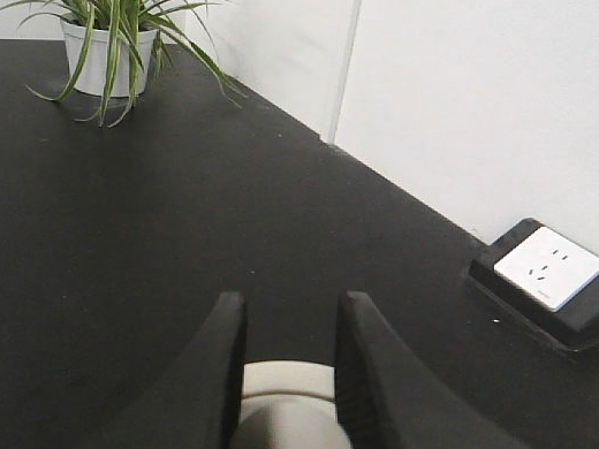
Which one is more in the foreground, the point at <47, 282> or the point at <252, 14>? -> the point at <47, 282>
In terms of depth, which comes first from the camera: the point at <77, 250> or the point at <241, 229>? -> The closer one is the point at <77, 250>.
So is the point at <556, 75> further from the camera than 100 cm, would you say? Answer yes or no. -> no
how far between the point at <47, 282> and the point at <183, 151> -> About 38.7 cm, straight-line.
